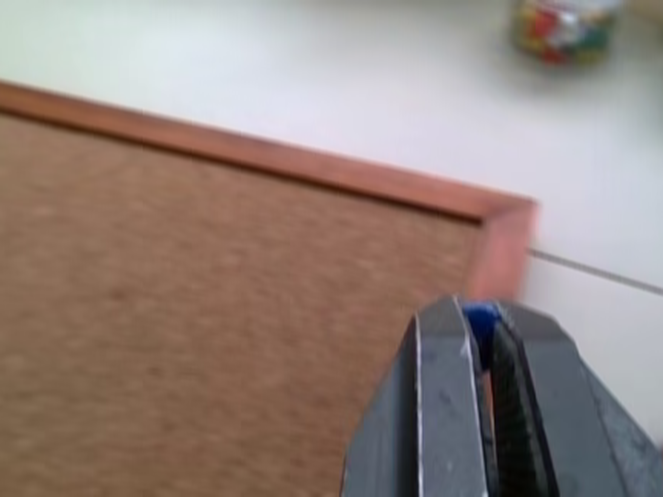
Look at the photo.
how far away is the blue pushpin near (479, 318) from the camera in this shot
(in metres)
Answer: 0.088
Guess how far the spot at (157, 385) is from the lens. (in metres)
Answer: 0.194
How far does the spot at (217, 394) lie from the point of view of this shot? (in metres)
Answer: 0.191
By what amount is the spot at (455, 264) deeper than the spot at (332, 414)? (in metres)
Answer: 0.039
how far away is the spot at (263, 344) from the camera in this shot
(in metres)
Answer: 0.203
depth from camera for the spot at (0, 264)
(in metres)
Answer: 0.229
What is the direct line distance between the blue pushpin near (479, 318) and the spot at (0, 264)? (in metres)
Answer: 0.200
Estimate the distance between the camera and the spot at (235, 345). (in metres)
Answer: 0.203
